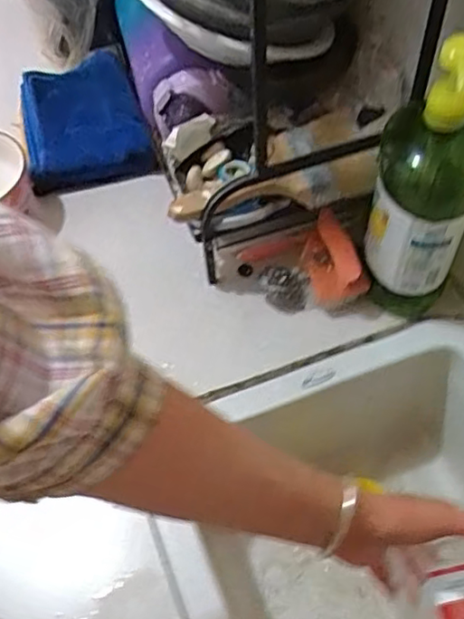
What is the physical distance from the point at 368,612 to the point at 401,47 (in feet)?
2.05

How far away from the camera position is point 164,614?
0.51 meters

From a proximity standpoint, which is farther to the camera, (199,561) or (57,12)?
(57,12)

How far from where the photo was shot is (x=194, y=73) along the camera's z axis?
2.388 feet

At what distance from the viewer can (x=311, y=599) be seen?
2.162 feet

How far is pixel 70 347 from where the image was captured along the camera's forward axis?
27.6cm

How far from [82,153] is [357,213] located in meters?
0.38

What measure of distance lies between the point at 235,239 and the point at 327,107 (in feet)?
0.58

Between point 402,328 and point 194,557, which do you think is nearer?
point 194,557

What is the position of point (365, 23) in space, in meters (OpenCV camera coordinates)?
(0.145, -0.299, 0.730)

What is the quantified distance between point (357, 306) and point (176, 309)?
8.13 inches

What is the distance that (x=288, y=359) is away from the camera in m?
0.67

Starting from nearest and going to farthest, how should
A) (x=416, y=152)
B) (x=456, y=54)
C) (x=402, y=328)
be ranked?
(x=456, y=54) → (x=416, y=152) → (x=402, y=328)

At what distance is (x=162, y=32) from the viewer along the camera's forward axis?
0.72m

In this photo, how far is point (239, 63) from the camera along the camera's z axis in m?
0.69

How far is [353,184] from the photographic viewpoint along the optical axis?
0.67 metres

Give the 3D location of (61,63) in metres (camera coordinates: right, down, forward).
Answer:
(-0.248, -0.345, 0.972)

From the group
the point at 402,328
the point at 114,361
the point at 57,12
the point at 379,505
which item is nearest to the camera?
the point at 114,361

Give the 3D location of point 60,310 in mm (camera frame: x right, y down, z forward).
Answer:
(-78, 2, 281)

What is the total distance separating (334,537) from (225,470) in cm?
10.6

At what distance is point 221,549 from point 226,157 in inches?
17.65

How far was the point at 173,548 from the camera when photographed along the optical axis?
54.0cm

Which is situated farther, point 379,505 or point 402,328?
point 402,328
